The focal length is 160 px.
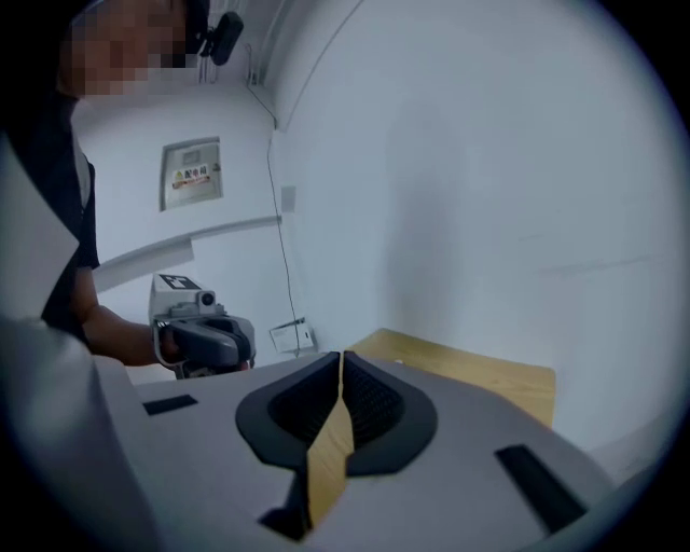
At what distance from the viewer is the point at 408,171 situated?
0.40 m

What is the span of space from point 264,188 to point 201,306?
46.50 inches

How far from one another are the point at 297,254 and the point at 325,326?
1.858ft

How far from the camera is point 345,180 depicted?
626 mm

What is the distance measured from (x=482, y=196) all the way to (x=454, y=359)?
16.42 inches

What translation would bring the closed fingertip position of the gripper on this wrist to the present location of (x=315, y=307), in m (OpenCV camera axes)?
(-0.207, 0.181, 1.028)

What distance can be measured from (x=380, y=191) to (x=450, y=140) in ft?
0.86

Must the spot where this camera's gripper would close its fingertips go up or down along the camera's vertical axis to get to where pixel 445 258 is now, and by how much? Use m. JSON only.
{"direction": "up", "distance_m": 0.097}

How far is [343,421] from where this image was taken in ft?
0.94

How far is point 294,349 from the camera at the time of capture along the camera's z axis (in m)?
1.19

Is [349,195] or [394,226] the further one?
[349,195]

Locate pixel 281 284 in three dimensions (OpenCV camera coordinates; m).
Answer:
(-0.479, 0.070, 1.180)

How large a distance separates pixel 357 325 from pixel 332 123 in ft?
3.17

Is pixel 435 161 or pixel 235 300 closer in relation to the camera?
pixel 435 161

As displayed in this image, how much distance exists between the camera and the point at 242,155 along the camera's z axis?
954 mm

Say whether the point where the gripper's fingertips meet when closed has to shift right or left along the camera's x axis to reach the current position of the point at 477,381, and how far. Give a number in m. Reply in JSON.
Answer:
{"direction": "right", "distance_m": 0.309}

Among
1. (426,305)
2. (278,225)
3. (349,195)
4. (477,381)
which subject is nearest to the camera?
(477,381)

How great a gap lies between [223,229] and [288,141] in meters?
0.78

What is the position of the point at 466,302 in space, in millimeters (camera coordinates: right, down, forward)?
(317, 73, 370)

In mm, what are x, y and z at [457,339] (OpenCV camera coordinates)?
(327, 188, 405)

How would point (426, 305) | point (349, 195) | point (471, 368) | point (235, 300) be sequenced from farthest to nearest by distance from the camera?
point (235, 300) > point (349, 195) > point (426, 305) > point (471, 368)

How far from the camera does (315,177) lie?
0.79m

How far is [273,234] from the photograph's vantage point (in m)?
1.14

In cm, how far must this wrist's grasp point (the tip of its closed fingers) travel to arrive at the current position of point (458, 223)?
40.6

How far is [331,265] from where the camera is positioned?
2.835ft

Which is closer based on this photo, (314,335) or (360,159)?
(360,159)

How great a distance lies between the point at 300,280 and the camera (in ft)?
4.08
